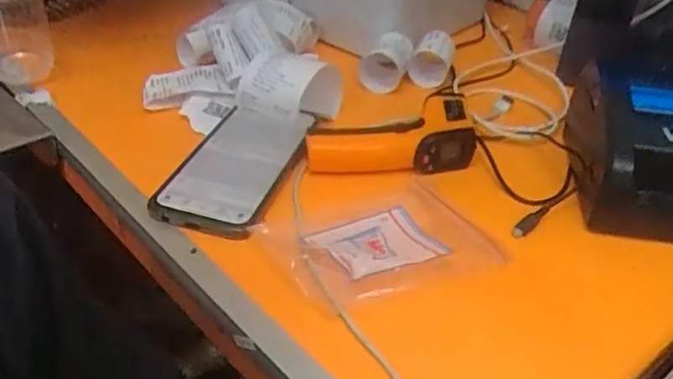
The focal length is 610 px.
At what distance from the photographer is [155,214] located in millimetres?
445

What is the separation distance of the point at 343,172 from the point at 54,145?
25.7cm

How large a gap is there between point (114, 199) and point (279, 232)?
142mm

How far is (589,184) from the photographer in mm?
488

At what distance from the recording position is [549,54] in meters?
0.652

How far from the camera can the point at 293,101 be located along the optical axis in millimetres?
526

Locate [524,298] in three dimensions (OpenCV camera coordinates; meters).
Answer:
(0.128, 0.074, 0.414)

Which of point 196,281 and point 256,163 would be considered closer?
point 196,281

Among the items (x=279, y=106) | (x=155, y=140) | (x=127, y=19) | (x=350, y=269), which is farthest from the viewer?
(x=127, y=19)

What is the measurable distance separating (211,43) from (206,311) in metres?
0.326

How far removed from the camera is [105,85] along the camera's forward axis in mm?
662

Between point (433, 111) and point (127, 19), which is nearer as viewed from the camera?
point (433, 111)

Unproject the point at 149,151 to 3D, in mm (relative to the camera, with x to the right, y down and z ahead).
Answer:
(-186, -38, 602)

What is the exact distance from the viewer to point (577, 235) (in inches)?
17.79

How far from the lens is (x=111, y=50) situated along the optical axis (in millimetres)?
650

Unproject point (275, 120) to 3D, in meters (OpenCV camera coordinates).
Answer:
(-0.053, -0.060, 0.526)

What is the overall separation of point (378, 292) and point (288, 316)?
2.36 inches

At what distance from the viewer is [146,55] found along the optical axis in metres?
0.644

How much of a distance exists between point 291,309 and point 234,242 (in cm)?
6.8

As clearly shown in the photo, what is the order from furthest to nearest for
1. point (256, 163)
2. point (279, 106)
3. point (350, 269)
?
point (279, 106)
point (256, 163)
point (350, 269)

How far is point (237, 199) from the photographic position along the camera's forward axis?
443mm

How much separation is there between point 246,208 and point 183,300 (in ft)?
0.263

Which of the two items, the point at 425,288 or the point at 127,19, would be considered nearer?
the point at 425,288
